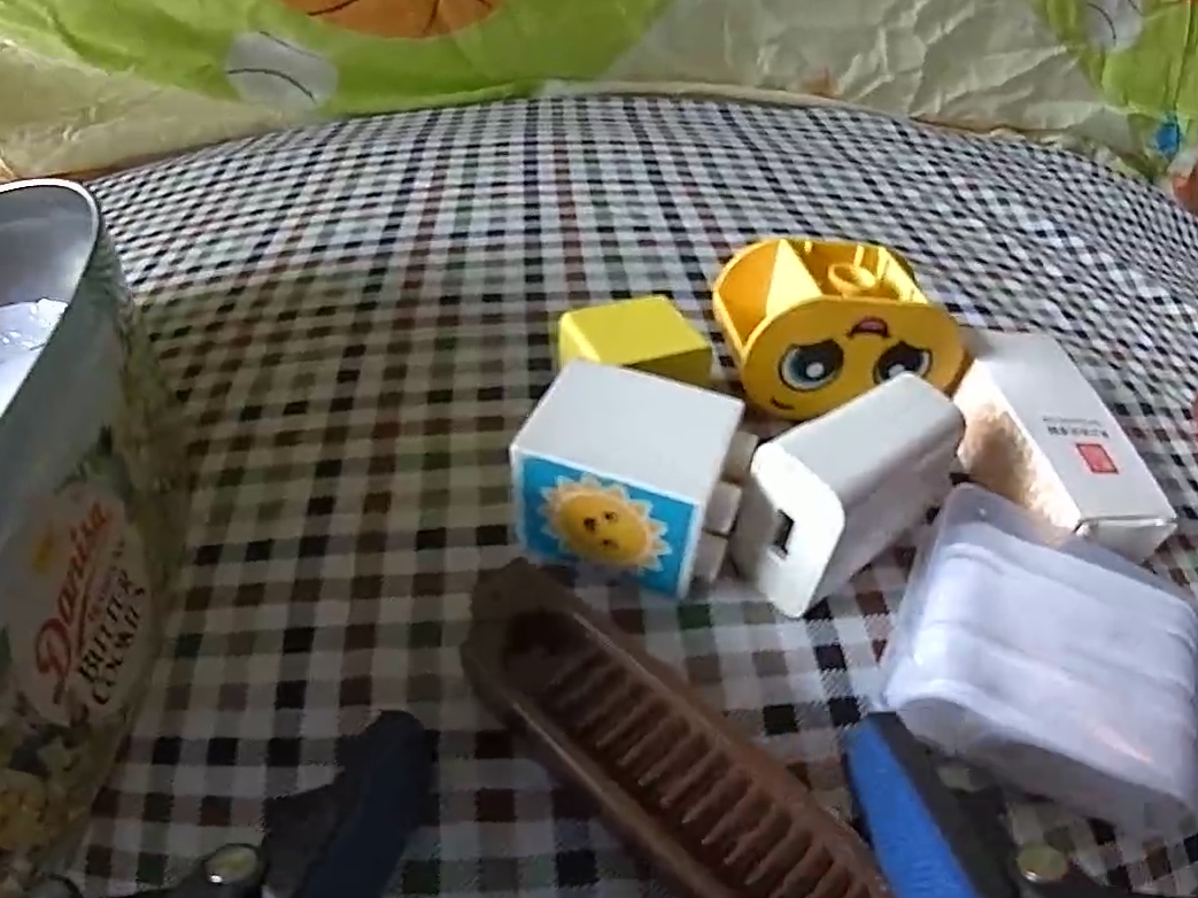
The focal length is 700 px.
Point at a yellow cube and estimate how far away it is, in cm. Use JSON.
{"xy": [635, 342], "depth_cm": 15.5}
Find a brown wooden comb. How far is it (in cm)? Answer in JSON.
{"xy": [693, 790], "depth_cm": 10.5}
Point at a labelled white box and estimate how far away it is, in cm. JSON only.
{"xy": [1060, 446], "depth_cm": 15.1}
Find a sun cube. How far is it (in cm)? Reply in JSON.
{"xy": [624, 480], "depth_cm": 12.5}
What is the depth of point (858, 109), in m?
0.378
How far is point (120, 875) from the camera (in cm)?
9.5
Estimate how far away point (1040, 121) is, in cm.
38.0
